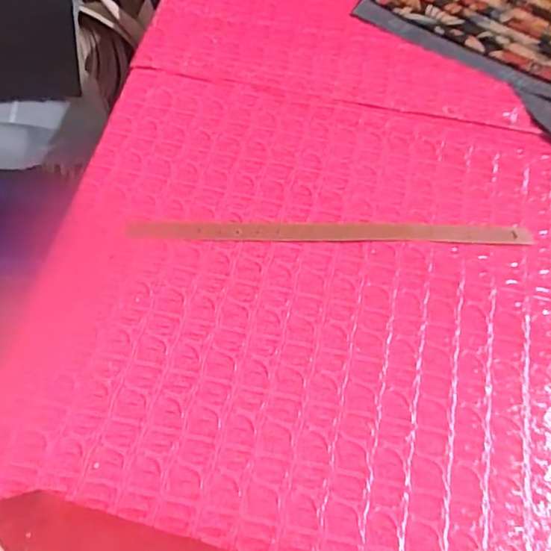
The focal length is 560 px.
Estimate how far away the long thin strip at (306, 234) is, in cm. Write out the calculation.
Endpoints: (126, 228), (530, 234)
True size ≈ 21.4 cm
Size in pixels = √((530 - 126)² + (234 - 228)²) = 404 px
Distance = focal length · true size / size in pixels = 560 · 21.4 / 404 = 29.7 cm
